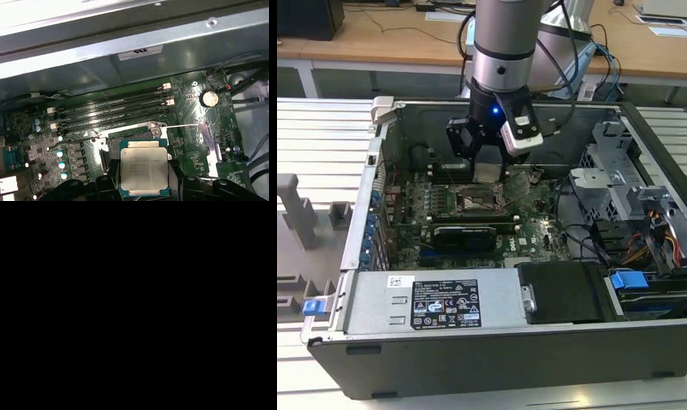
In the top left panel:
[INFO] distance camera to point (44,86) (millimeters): 160
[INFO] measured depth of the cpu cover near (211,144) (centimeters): 22
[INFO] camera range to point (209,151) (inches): 8
